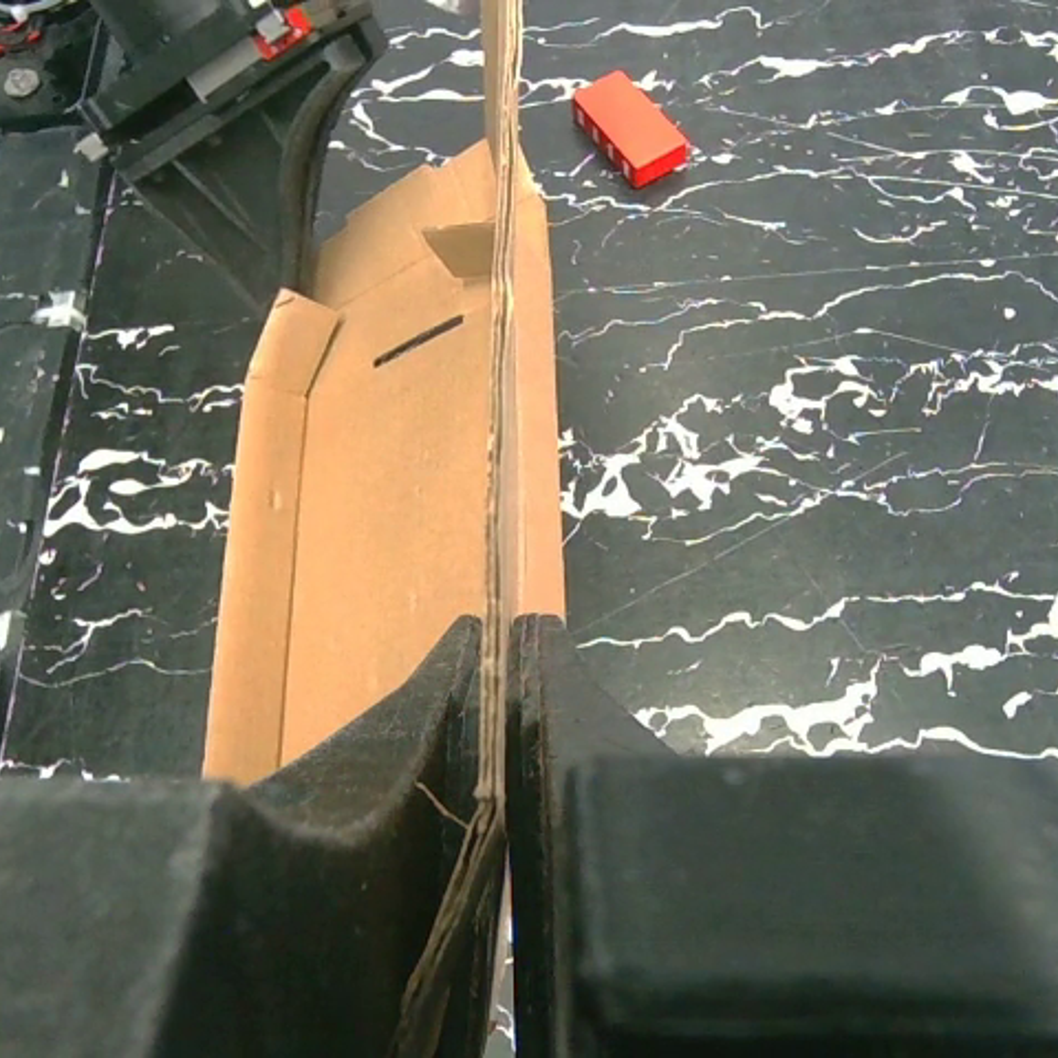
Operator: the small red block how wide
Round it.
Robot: I'd say 0.03 metres.
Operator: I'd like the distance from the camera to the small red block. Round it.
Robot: Depth: 0.40 metres.
